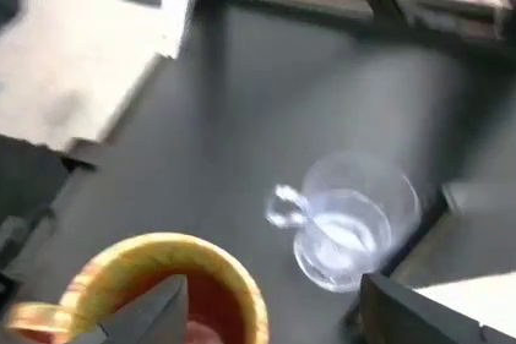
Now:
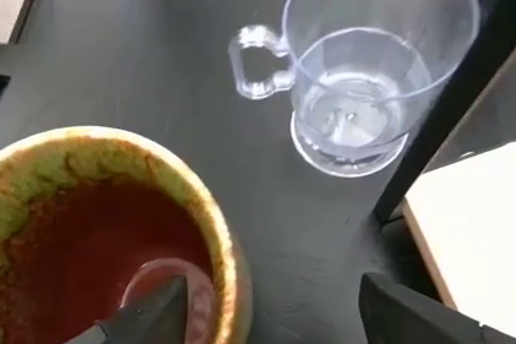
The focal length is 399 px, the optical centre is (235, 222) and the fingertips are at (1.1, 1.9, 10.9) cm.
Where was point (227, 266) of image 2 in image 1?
[259, 332]
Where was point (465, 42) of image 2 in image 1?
[412, 216]
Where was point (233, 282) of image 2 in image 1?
[263, 341]
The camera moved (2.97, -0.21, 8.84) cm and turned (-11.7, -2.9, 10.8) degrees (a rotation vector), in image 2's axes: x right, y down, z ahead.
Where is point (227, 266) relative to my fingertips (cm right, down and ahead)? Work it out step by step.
Same point in image 1: (259, 332)
Lens distortion: small
Without the rotation = (259, 332) rotated by (11.7, 2.9, -10.8) degrees = (290, 241)
Disparity in x = 290 − 227 = 63 px
Pixels from centre = 290 − 235 = 55 px
Depth = (focal length × move right − pixels from centre × move ahead) ÷ disparity = (399 × 2.97 − 55 × 8.84) ÷ 63 = (1185.03 − 486.2) ÷ 63 = 698.83 ÷ 63 = 11.1 cm
Right of the camera = (x − centre x) × depth ÷ focal length = (227 − 235) × 11.1 ÷ 399 = -0.2 cm
Down from the camera = (y − centre y) × depth ÷ focal length = (266 − 222) × 11.1 ÷ 399 = 1.2 cm
From the fingertips = (right, down, depth) − fingertips = (-0.2, 1.2, 11.1) − (1.1, 1.9, 10.9) = (-1.3, -0.7, 0.2) cm
If I closed now, would that point be between the fingertips? yes
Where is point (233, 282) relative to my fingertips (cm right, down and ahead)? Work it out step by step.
Same point in image 1: (263, 341)
Lens distortion: small
Without the rotation = (263, 341) rotated by (11.7, 2.9, -10.8) degrees = (296, 248)
Disparity in x = 296 − 233 = 63 px
Pixels from centre = 296 − 235 = 61 px
Depth = (focal length × move right − pixels from centre × move ahead) ÷ disparity = (399 × 2.97 − 61 × 8.84) ÷ 63 = (1185.03 − 539.24) ÷ 63 = 645.79 ÷ 63 = 10.3 cm
Right of the camera = (x − centre x) × depth ÷ focal length = (233 − 235) × 10.3 ÷ 399 = -0.1 cm
Down from the camera = (y − centre y) × depth ÷ focal length = (282 − 222) × 10.3 ÷ 399 = 1.5 cm
From the fingertips = (right, down, depth) − fingertips = (-0.1, 1.5, 10.3) − (1.1, 1.9, 10.9) = (-1.2, -0.4, -0.6) cm
If I closed now, would that point be between the fingertips? yes
